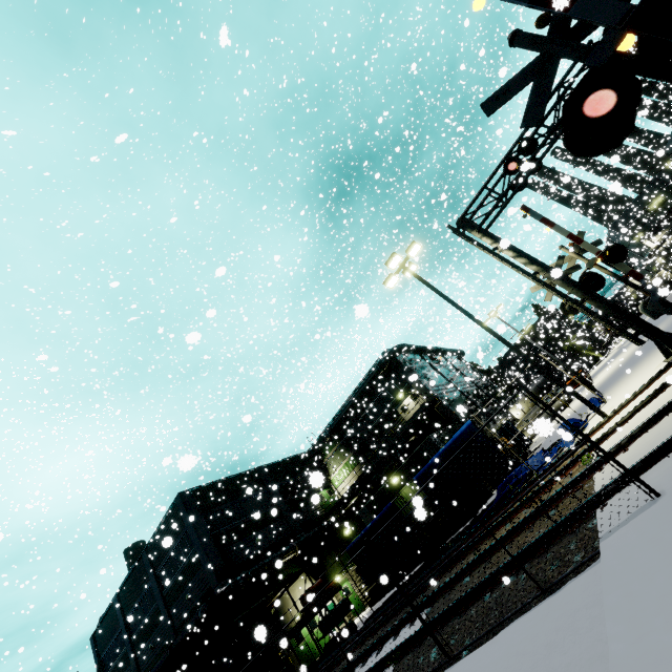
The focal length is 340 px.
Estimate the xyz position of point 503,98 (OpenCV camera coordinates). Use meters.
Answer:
(2.45, -3.48, 4.92)

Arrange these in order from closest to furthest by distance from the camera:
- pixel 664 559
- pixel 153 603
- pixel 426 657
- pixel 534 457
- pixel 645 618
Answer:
pixel 645 618
pixel 664 559
pixel 426 657
pixel 534 457
pixel 153 603

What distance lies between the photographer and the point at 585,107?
3.99 m

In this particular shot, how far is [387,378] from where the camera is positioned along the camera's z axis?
34.8m

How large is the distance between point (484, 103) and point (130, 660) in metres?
46.3

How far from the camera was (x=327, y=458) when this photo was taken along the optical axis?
125ft

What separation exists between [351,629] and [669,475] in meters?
19.5

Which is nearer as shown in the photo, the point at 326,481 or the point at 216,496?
the point at 216,496

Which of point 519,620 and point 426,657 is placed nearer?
point 519,620

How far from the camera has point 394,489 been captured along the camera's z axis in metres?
25.1

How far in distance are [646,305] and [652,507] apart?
1105cm

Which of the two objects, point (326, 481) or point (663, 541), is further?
point (326, 481)

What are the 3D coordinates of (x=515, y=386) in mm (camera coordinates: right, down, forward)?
(35732, 10164, 67062)

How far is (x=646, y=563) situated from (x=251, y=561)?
96.6ft

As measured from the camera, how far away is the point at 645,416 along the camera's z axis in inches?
303

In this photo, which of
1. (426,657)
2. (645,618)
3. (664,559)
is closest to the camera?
(645,618)

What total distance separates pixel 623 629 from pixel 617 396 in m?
13.1

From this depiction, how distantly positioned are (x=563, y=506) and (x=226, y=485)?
96.8 ft

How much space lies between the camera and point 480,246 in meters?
13.9

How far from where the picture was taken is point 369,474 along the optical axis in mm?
34625

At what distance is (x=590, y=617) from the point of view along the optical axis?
3746mm

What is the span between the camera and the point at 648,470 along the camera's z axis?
5.09 meters

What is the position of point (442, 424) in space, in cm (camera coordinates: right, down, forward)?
(991, 825, 3125)
